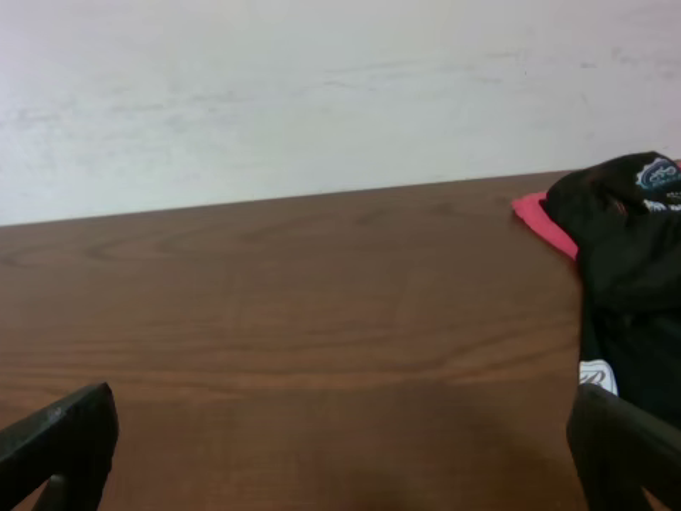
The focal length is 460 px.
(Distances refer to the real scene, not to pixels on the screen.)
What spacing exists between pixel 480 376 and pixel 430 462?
0.076m

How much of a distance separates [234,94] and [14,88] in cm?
27.1

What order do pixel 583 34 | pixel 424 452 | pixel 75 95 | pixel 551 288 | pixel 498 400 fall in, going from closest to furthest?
pixel 424 452 < pixel 498 400 < pixel 551 288 < pixel 583 34 < pixel 75 95

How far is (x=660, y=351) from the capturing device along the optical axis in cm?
30.4

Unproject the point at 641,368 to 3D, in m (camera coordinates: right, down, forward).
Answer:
(0.195, 0.073, 0.295)

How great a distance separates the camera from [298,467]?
27.4cm

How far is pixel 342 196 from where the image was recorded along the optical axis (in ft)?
1.957

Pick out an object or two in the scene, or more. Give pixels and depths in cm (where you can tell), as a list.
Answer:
- small white tag [596, 376]
- pale wall [315, 85]: 54.2 cm

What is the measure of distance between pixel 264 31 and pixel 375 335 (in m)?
0.366

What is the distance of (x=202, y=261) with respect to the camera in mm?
496

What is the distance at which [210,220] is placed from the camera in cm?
58.0

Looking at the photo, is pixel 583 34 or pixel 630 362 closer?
pixel 630 362

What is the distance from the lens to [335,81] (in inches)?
21.18

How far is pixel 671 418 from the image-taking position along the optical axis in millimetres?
264

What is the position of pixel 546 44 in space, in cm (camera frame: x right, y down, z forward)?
(23.1, -23.5, 50.9)

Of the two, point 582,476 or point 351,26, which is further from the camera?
point 351,26

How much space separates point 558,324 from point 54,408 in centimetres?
34.8

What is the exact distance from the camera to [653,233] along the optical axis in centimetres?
38.3
